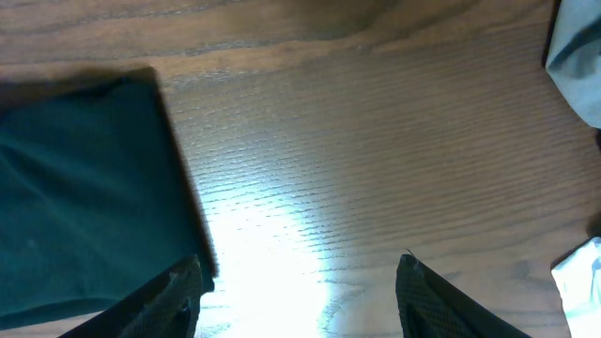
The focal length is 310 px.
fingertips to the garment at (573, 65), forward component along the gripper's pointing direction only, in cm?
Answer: 13.5 cm
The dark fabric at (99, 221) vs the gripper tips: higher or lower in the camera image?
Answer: higher
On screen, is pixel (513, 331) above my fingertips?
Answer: no
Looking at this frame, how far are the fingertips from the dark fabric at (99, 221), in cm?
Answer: 20.1 cm
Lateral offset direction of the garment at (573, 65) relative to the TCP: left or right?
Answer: right
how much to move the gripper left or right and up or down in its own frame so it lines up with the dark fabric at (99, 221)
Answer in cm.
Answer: left: 15.1 cm, then down: 6.1 cm
